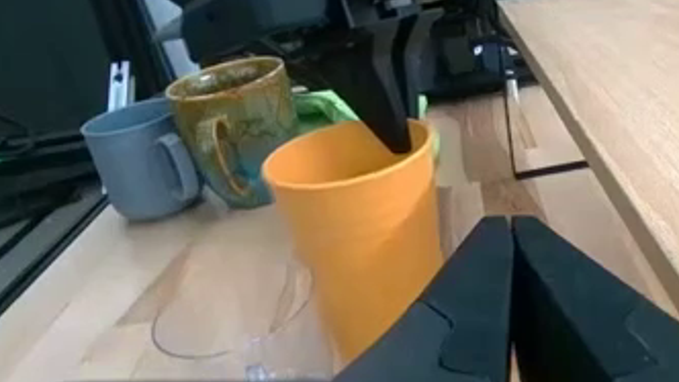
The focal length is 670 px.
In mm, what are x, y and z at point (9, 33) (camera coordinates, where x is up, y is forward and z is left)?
(688, 3089, 1402)

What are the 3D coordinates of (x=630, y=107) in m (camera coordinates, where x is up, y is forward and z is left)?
(0.033, 0.249, -0.116)

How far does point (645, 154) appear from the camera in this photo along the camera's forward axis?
21.1 cm

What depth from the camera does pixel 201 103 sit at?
55.5 cm

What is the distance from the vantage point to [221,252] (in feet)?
1.858

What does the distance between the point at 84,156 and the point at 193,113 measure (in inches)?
16.25

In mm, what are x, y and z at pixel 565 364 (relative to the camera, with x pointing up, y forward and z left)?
(-19, 71, -25)

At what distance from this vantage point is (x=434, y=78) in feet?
2.510

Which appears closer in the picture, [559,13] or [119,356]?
[559,13]

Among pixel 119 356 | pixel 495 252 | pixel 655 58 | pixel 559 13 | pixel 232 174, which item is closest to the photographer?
pixel 495 252

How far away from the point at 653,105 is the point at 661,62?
0.180ft

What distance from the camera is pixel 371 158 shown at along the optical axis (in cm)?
35.5

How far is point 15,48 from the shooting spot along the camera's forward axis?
3115 mm

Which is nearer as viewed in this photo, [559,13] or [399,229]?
[399,229]

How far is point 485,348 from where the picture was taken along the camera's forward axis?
0.209 feet

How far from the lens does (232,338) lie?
1.483 ft

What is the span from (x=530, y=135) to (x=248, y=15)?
398mm

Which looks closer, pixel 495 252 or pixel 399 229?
pixel 495 252

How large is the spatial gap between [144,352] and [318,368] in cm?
12.8

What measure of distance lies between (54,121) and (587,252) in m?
3.205

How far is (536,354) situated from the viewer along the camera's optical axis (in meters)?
0.084

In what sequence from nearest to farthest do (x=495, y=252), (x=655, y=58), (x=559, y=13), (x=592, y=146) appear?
1. (x=495, y=252)
2. (x=592, y=146)
3. (x=655, y=58)
4. (x=559, y=13)

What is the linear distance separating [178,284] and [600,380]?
49.8 cm
